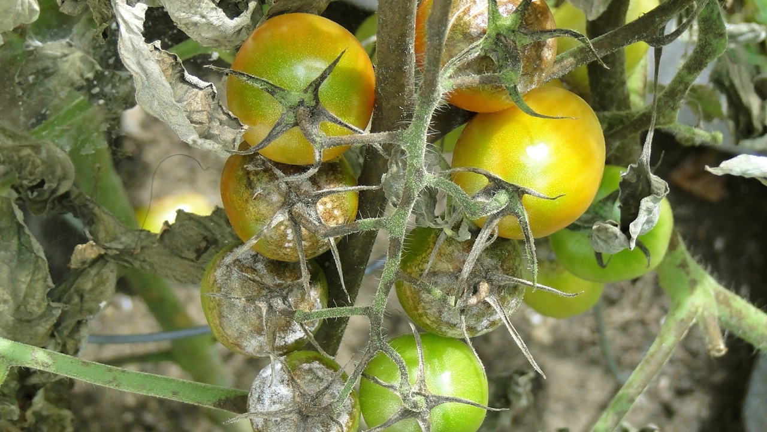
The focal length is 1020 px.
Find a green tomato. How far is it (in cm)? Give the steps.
Position in the image: (293, 71)
Endpoints: (244, 133), (353, 38)
Span in pixels = √((353 − 244)² + (133 − 38)²) = 145 px
Actual span ≈ 4.2 cm
Distance from the camera = focal length × actual span ÷ span in pixels = 1020 × 4.2 ÷ 145 = 29.5 cm
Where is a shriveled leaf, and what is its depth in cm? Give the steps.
Position in the image: (169, 245)
Endpoints: (91, 245), (238, 242)
Span in pixels = √((238 − 91)² + (245 − 242)²) = 147 px
Actual span ≈ 5.6 cm
Distance from the camera = focal length × actual span ÷ span in pixels = 1020 × 5.6 ÷ 147 = 38.9 cm
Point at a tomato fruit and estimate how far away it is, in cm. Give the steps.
Position in the image: (537, 158)
Endpoints: (452, 155), (603, 161)
Span in pixels = √((603 − 452)² + (161 − 155)²) = 151 px
Actual span ≈ 4.6 cm
Distance from the camera = focal length × actual span ÷ span in pixels = 1020 × 4.6 ÷ 151 = 31.1 cm
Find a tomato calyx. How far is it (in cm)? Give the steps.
Position in the image: (297, 111)
Endpoints: (208, 66), (363, 132)
Span in pixels = √((363 − 208)² + (132 − 66)²) = 168 px
Actual span ≈ 4.4 cm
Distance from the camera = focal length × actual span ÷ span in pixels = 1020 × 4.4 ÷ 168 = 26.7 cm
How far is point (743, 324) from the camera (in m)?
0.41
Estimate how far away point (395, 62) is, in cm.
29.4
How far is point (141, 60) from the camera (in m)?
0.28
